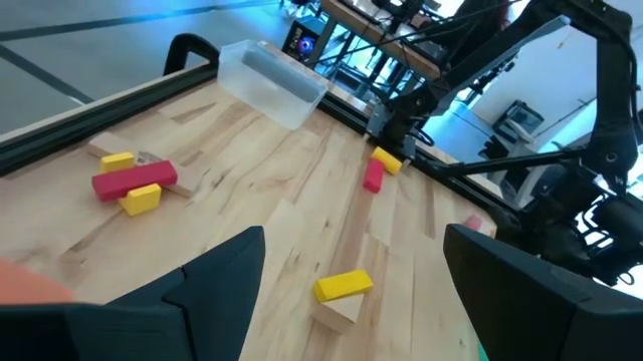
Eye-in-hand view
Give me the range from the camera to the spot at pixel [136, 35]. 227.3 centimetres
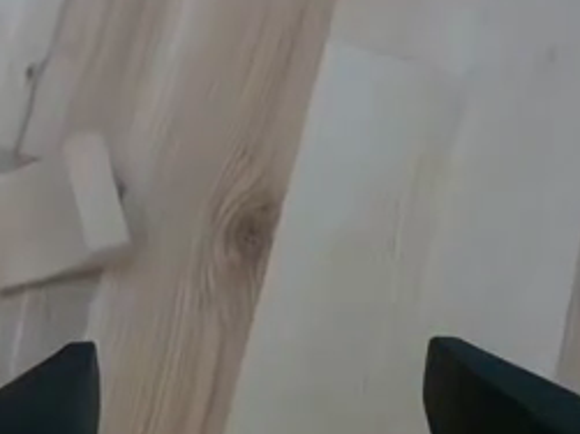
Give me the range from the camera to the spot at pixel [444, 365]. 10.2 centimetres
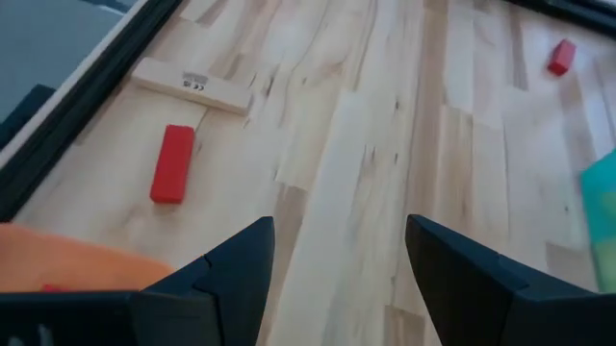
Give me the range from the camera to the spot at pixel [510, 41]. 49.7 centimetres
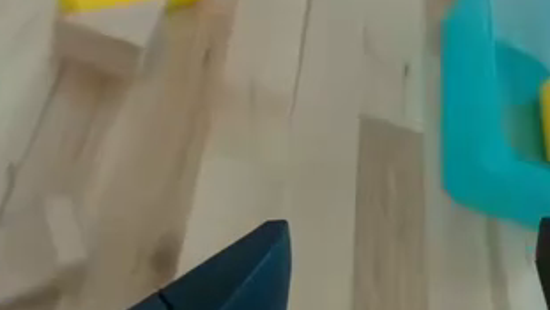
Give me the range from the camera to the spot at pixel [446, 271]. 31.9 centimetres
